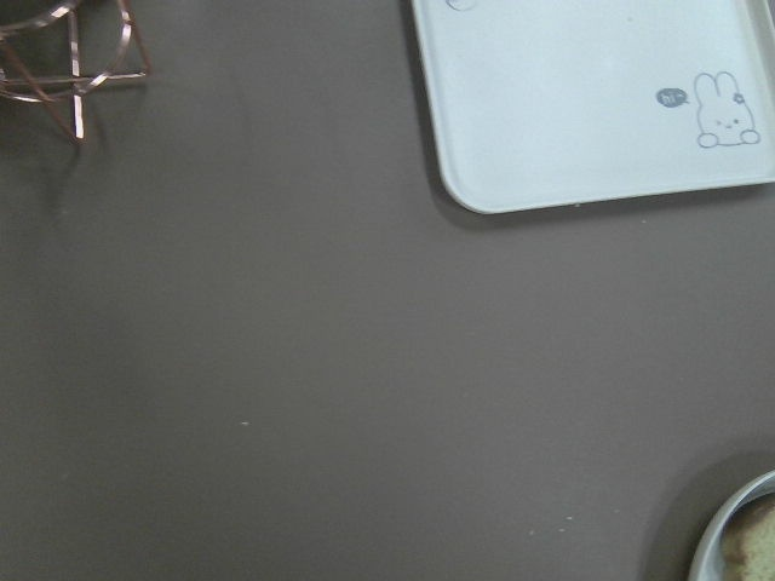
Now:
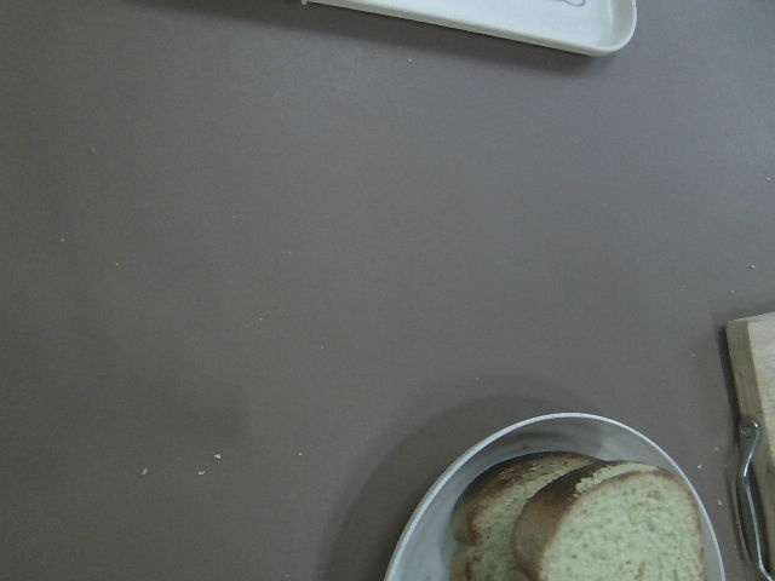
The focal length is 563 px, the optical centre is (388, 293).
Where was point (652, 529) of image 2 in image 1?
out of view
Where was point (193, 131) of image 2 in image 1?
[367, 284]
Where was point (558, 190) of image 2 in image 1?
[651, 264]
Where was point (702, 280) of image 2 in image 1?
out of view
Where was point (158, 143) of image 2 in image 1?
[345, 299]
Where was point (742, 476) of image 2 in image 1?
out of view
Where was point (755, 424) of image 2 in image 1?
out of view
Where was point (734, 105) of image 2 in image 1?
out of view
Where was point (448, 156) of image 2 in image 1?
[556, 258]
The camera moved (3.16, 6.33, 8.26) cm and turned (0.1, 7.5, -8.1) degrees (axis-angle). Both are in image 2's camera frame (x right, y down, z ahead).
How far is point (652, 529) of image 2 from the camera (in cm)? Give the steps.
Same point in image 1: out of view, so can't triangulate
Depth: about 25.1 cm
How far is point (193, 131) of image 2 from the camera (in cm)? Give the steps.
Same point in image 1: (367, 284)
Lens distortion: small
Without the rotation = (367, 284) rotated by (-0.1, -7.5, 8.1) degrees = (294, 277)
Parallax in y = 277 - 131 = 146 px
Pixels from centre = 277 - 293 = -16 px
Depth = (focal length * move down - pixels from centre * move ahead) / parallax = (563 * 6.33 - (-16) * 8.26) / 146 = (3563.79 - (-132.16)) / 146 = 3695.95 / 146 = 25.3 cm
